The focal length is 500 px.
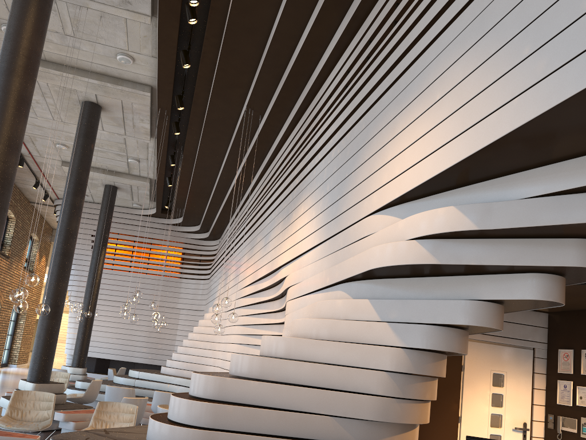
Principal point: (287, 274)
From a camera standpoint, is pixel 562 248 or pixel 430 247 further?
pixel 430 247

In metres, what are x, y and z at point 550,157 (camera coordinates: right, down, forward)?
(1.46, -0.65, 2.80)

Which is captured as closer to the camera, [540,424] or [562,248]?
[562,248]

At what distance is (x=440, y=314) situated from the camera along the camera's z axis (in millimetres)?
3511

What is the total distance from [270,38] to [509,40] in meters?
4.46

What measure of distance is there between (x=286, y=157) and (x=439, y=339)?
5438mm

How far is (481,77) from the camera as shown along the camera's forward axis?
2893 millimetres

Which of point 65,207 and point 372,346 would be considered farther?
point 65,207

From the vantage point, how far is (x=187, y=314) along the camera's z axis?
679 inches

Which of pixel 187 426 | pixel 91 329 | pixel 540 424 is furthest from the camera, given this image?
pixel 91 329

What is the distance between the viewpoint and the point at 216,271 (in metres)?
15.0

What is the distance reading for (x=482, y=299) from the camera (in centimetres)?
339

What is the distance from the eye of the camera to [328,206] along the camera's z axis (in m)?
5.32

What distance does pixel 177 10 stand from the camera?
6.66 metres

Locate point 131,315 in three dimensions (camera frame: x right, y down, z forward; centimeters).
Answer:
(-279, 74, 905)

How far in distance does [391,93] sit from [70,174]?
23.7 feet

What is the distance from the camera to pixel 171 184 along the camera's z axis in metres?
13.3

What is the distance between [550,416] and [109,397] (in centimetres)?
717

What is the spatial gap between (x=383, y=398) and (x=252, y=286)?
571 cm

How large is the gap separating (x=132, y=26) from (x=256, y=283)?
441cm

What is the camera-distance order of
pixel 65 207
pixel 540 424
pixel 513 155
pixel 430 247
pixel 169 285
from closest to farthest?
1. pixel 513 155
2. pixel 430 247
3. pixel 540 424
4. pixel 65 207
5. pixel 169 285

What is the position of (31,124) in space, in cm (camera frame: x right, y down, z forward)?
(-580, -340, 1144)

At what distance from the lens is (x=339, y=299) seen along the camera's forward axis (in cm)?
449
